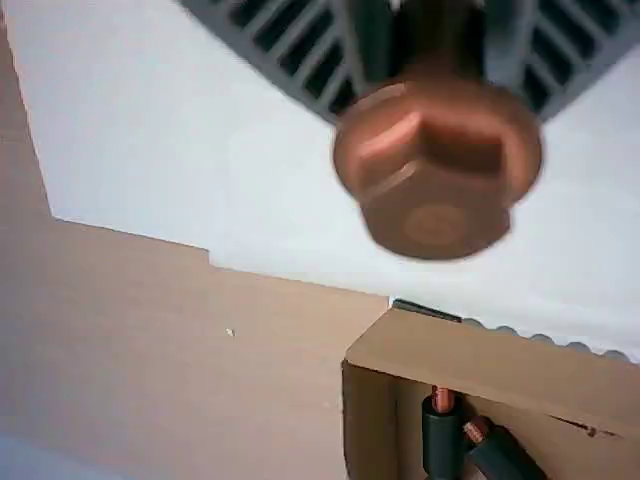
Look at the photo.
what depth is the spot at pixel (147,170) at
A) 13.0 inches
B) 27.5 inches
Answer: A)
